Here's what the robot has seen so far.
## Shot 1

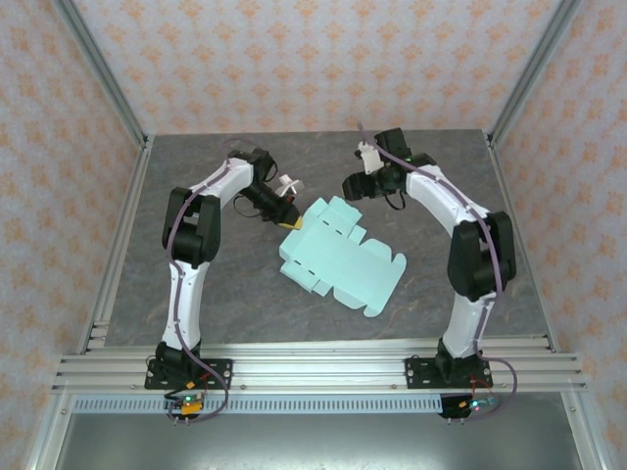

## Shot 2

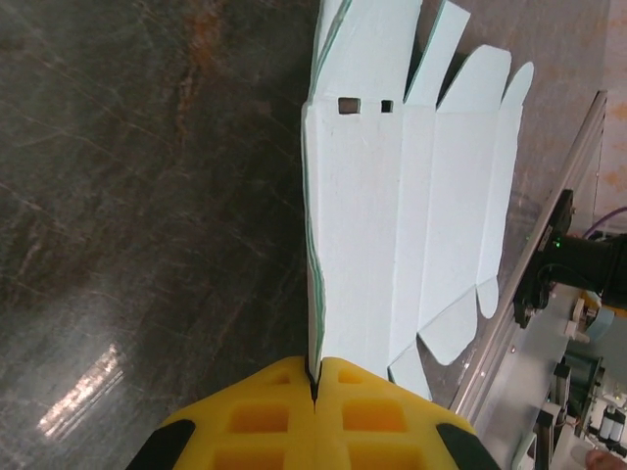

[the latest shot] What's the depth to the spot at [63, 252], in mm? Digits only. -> 94
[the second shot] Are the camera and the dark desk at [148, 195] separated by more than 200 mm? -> No
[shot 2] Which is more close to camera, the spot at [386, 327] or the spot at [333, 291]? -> spot at [333, 291]
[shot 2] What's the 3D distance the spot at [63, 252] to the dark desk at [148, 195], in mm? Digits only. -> 25
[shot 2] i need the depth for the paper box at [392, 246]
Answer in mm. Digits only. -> 203
